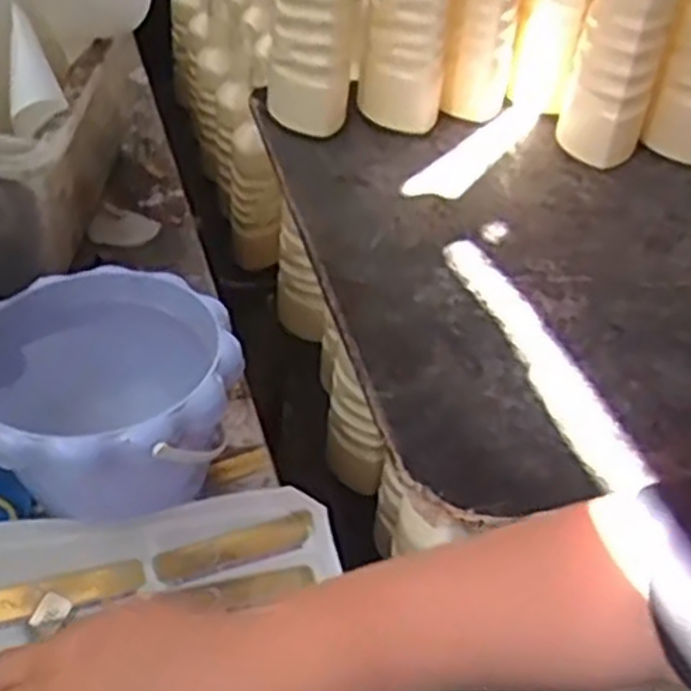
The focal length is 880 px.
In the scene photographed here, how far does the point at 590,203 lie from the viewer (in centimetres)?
80.5

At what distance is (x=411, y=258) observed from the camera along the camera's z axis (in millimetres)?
727

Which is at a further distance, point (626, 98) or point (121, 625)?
point (626, 98)

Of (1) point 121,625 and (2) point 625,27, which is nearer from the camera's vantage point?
(1) point 121,625

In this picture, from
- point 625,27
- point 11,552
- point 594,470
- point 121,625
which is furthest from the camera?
point 625,27

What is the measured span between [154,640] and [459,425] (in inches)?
11.08

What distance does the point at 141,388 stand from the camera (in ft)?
1.877

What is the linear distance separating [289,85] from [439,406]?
0.422 m

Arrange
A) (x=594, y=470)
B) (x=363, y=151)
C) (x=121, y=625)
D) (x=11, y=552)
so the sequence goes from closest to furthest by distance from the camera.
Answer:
(x=121, y=625)
(x=11, y=552)
(x=594, y=470)
(x=363, y=151)

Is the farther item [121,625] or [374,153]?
[374,153]

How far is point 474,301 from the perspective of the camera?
0.709 meters

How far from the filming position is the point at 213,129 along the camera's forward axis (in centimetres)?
130.2

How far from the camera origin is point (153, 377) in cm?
56.7

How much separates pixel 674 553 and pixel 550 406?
0.867 feet

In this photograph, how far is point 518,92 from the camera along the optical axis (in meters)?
0.968

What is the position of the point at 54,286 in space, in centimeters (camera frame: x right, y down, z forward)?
(-18.5, -3.5, 55.9)

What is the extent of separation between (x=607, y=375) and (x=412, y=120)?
1.350 ft

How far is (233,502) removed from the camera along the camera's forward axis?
1.750ft

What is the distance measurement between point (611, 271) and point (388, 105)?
321 millimetres

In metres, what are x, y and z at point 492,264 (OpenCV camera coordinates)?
(0.121, -0.064, 0.740)

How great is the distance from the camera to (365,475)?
86.8 centimetres

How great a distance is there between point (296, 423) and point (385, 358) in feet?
1.656

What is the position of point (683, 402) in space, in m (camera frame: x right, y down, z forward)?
(0.233, 0.042, 0.616)
